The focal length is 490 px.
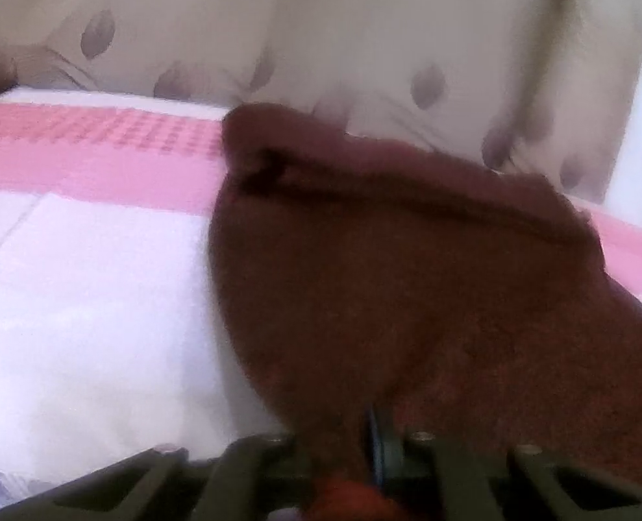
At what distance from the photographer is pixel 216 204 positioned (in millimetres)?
371

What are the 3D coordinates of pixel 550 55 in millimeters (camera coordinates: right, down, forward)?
(352, -327, 653)

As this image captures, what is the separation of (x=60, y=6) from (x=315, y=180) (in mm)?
505

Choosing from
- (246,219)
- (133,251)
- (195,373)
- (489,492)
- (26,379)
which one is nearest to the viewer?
(489,492)

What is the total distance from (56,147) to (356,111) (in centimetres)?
44.1

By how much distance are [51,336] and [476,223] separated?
0.354 metres

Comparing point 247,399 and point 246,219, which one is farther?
point 246,219

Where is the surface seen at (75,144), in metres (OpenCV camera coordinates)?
(-0.251, -0.121, 0.444)

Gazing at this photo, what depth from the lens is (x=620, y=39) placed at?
645 millimetres

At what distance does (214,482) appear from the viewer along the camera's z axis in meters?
0.077

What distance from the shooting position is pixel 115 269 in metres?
0.272

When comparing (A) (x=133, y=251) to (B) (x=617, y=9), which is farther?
(B) (x=617, y=9)

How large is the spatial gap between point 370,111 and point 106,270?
54.2cm

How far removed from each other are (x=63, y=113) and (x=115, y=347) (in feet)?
1.484

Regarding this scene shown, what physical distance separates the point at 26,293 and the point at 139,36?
529mm

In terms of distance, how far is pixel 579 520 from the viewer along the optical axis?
58 millimetres

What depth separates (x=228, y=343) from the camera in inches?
9.44

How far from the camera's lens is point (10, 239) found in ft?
0.888

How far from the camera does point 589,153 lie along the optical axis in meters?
0.756

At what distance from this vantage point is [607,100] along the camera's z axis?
70.2 cm

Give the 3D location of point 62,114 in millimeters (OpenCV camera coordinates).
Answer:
(-326, -187, 534)

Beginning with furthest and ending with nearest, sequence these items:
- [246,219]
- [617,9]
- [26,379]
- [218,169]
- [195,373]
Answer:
1. [617,9]
2. [218,169]
3. [246,219]
4. [195,373]
5. [26,379]

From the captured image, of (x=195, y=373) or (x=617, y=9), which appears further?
(x=617, y=9)
